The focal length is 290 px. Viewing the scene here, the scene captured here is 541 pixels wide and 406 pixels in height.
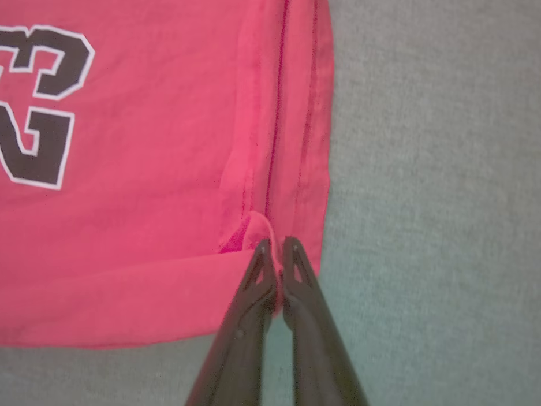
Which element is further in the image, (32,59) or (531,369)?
(32,59)

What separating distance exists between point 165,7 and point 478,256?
22.2cm

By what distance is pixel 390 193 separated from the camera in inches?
5.99

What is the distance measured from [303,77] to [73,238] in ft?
0.48

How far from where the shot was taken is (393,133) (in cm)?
15.7

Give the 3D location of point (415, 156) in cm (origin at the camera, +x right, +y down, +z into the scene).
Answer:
(7.9, -2.5, 15.5)

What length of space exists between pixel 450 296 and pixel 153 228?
16.0 cm

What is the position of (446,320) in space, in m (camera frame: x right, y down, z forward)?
(0.093, 0.062, 0.143)

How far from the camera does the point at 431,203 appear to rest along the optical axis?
0.15 metres

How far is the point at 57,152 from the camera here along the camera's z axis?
0.16 m

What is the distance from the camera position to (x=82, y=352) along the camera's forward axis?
0.501 ft

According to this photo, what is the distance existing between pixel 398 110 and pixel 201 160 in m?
0.11

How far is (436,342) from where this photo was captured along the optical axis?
0.14 metres

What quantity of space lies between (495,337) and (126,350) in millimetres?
199

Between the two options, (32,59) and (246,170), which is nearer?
(246,170)

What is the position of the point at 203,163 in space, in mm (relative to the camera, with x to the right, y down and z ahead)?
(-35, -21, 152)

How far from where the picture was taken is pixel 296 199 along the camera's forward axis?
144 millimetres

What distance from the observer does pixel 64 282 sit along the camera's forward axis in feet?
0.48

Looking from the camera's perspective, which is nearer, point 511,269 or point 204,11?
point 511,269

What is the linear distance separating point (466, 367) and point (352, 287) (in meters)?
0.07

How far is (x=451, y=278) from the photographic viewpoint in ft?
0.48
